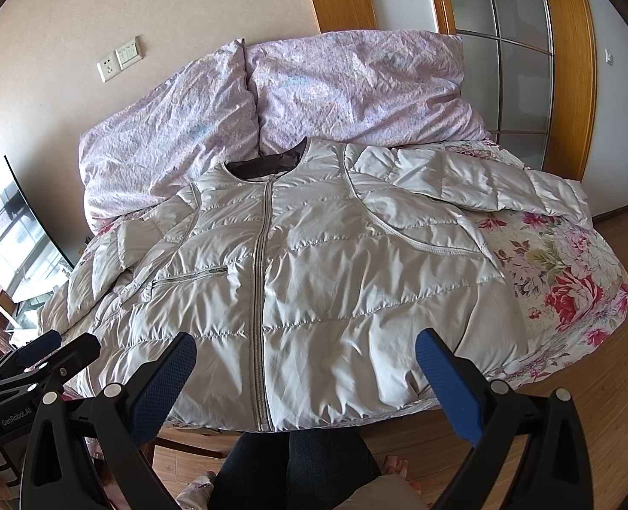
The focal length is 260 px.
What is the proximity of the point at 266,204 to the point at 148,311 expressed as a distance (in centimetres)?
26.0

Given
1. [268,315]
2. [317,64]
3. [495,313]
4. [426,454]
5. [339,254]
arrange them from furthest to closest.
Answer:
[426,454], [317,64], [339,254], [268,315], [495,313]

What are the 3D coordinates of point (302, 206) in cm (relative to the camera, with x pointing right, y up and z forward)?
(-1.7, 7.4, 39.4)

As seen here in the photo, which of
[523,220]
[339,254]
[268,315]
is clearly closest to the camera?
[268,315]

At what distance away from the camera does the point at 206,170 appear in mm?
578

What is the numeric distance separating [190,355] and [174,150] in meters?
0.637

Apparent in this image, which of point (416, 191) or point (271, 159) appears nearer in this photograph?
point (416, 191)

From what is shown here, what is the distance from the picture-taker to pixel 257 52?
1.664ft

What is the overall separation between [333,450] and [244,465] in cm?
18.0

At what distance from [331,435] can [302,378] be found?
269mm

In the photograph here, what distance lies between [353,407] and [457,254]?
19.7cm

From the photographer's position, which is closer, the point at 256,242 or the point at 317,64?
the point at 256,242

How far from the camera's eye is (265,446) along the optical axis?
1.383ft

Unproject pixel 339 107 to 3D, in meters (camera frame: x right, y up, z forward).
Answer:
(0.059, 0.333, 0.528)

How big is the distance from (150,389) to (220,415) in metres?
0.168

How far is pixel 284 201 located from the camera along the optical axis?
433mm

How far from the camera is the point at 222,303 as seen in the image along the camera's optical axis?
27.1 cm

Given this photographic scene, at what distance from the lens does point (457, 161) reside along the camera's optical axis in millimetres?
414

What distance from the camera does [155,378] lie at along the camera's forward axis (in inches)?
2.84

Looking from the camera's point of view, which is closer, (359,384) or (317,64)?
(359,384)

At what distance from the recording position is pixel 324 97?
1.702 feet

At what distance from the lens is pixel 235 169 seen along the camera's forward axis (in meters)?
0.542

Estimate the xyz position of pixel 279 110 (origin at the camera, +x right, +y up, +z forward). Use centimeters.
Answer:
(-7.9, 34.1, 55.2)
